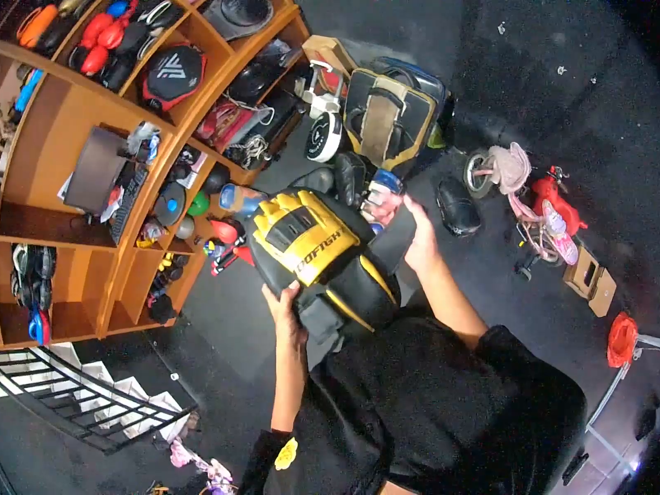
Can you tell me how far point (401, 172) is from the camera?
1.415m

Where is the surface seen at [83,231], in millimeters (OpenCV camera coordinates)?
(-1490, -118, 995)

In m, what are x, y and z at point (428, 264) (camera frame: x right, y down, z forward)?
(0.179, 0.029, 0.437)

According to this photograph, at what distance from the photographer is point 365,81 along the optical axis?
1.069 m

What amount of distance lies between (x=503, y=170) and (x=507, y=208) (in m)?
0.546

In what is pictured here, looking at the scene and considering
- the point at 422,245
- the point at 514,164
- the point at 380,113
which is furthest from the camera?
the point at 380,113

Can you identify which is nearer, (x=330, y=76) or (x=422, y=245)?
(x=422, y=245)

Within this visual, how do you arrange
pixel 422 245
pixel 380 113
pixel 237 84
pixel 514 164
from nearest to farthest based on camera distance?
pixel 422 245 → pixel 514 164 → pixel 380 113 → pixel 237 84

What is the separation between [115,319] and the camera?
3.941ft

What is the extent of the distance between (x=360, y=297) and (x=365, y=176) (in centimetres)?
105.2

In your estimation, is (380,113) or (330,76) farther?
(330,76)

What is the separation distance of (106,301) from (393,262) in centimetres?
154.8

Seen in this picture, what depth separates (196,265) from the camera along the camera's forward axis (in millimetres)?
1700

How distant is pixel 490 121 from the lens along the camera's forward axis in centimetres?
103.3

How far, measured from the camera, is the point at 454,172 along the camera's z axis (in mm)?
1414

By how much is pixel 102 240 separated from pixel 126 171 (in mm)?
422

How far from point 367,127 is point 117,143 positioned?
4.471ft

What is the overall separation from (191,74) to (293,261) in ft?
3.768

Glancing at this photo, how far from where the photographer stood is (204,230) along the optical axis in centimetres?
165.8

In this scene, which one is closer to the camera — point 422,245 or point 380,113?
point 422,245

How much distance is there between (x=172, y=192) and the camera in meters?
1.372

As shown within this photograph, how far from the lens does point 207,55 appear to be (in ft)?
2.859

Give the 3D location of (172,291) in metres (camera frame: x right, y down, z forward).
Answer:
(-1.224, 0.340, 1.694)
